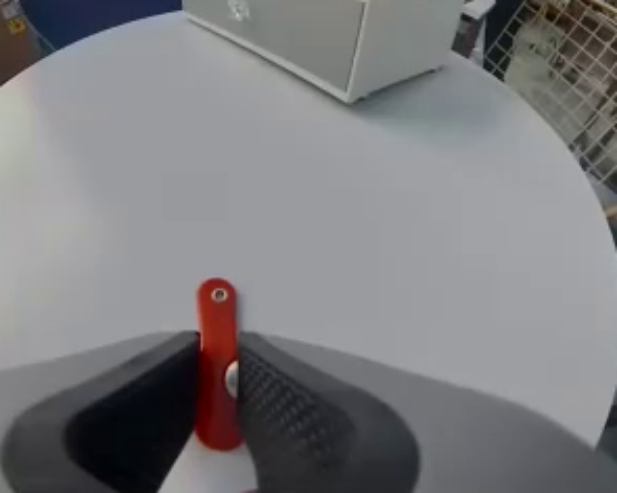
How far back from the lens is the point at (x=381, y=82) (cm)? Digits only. 20.2
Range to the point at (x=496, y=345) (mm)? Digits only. 133
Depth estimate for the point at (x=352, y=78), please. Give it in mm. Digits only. 180
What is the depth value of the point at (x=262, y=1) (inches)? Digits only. 7.3
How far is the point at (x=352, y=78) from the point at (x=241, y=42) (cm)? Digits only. 12.2
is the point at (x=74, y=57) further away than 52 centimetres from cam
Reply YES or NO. NO
